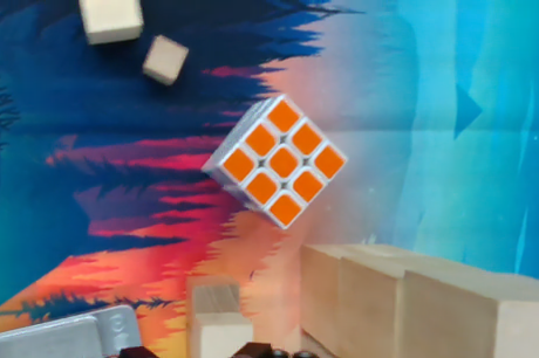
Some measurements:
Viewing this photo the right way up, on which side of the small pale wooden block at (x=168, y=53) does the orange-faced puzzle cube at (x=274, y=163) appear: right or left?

right

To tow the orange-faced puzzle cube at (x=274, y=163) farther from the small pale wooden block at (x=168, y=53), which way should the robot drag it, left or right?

right

